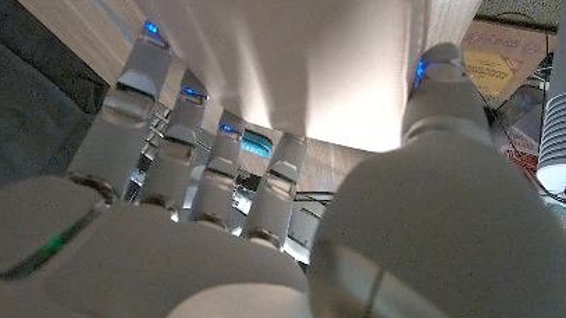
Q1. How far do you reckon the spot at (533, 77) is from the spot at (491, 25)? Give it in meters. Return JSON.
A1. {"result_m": 0.309}

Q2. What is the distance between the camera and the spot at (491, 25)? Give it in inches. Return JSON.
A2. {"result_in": 45.2}

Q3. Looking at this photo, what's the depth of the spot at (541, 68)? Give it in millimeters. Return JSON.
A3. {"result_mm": 1212}

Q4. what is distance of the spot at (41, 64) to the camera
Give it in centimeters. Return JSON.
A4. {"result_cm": 69.3}

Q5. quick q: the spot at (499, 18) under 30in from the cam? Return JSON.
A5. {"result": false}

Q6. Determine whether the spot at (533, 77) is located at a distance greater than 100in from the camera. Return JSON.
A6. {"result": false}

